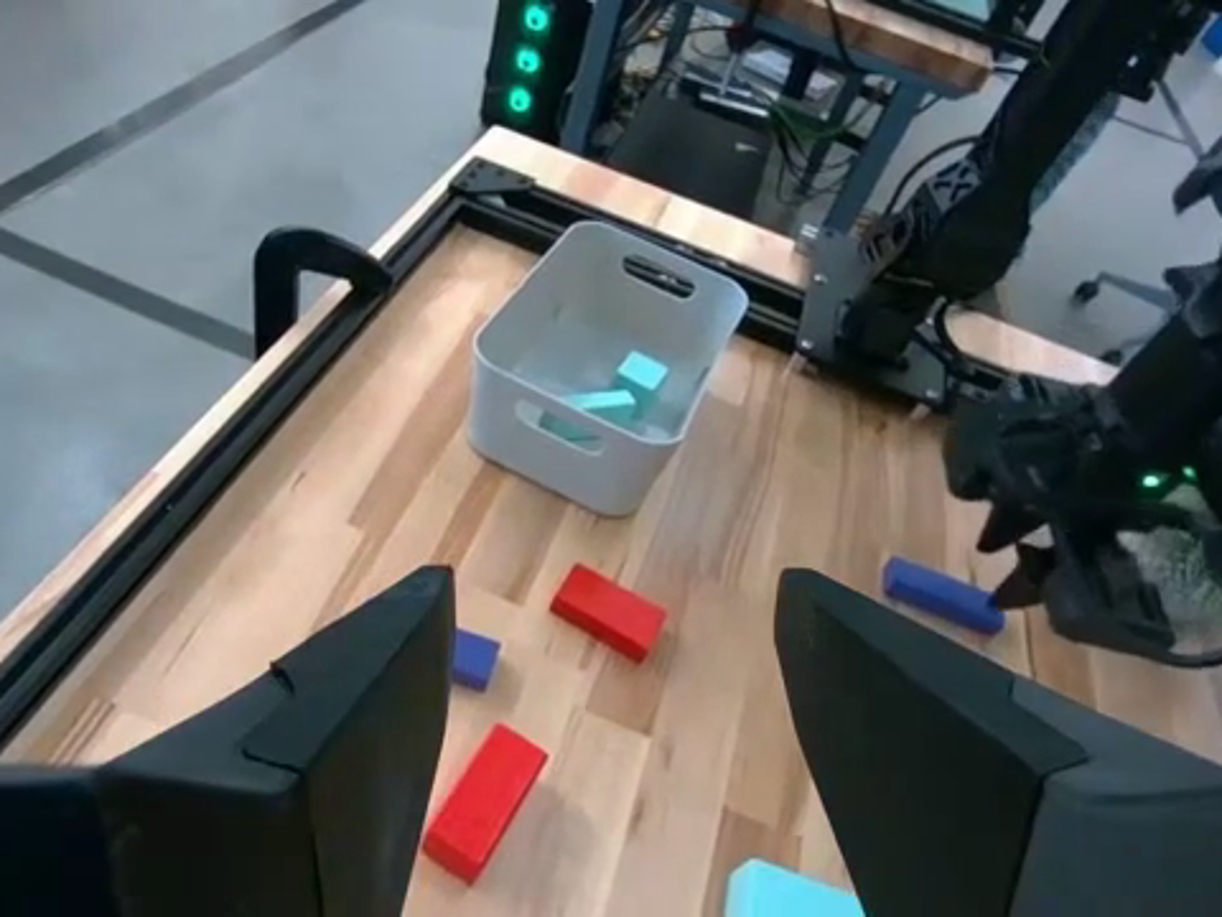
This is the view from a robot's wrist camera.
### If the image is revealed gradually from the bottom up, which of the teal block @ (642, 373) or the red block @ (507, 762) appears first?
The red block

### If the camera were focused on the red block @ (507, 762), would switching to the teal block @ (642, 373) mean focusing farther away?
Yes

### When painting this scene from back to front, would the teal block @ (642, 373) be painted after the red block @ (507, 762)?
No

